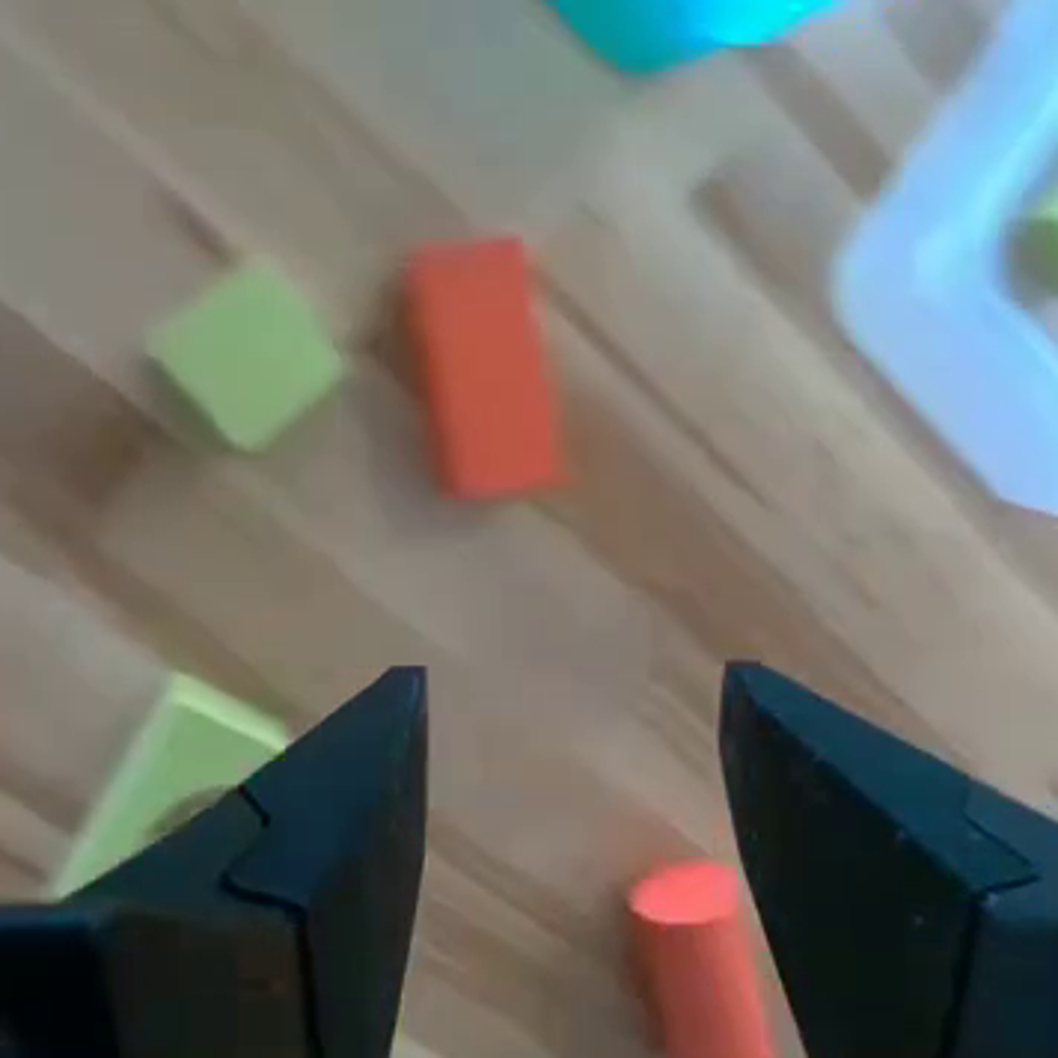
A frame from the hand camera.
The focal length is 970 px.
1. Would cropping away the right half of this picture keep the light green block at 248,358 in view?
yes
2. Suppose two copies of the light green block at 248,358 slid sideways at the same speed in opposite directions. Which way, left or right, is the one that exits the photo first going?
left
